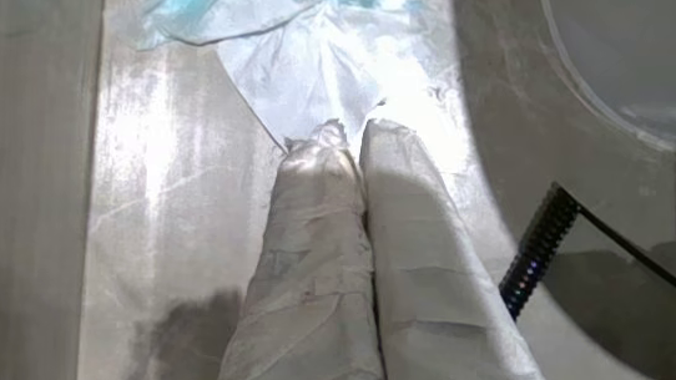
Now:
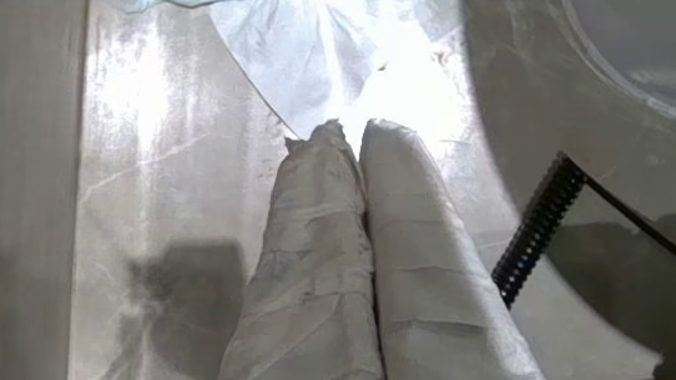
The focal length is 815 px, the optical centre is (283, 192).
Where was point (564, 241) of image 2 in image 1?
[560, 270]
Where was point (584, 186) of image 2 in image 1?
[578, 215]
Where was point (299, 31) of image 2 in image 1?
[303, 68]
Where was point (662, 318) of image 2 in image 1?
[658, 346]
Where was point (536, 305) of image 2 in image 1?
[534, 334]
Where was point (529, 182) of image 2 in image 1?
[525, 212]
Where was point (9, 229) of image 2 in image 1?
[23, 252]
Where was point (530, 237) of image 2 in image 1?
[527, 265]
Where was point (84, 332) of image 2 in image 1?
[92, 358]
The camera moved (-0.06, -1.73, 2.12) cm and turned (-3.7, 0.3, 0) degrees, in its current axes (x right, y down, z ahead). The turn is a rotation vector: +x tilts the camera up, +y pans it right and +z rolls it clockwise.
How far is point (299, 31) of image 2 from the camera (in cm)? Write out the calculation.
In image 1: (303, 68)
Lens distortion: small
Without the rotation = (303, 68) rotated by (3.7, -0.3, 0) degrees = (299, 14)
Disparity in y = 14 − 31 = -17 px
Pixels from centre = 14 − 192 = -178 px
Depth = (focal length × move down − pixels from centre × move ahead) / disparity = (815 × (-1.73) − (-178) × 2.12) / (-17) = (-1409.95 − (-377.36)) / (-17) = -1032.59 / (-17) = 60.7 cm
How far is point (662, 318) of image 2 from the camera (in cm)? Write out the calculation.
In image 1: (658, 346)
Lens distortion: small
Without the rotation = (658, 346) rotated by (3.7, -0.3, 0) degrees = (649, 292)
Disparity in y = 292 − 318 = -26 px
Pixels from centre = 292 − 192 = 100 px
Depth = (focal length × move down − pixels from centre × move ahead) / disparity = (815 × (-1.73) − 100 × 2.12) / (-26) = (-1409.95 − 212) / (-26) = -1621.95 / (-26) = 62.4 cm
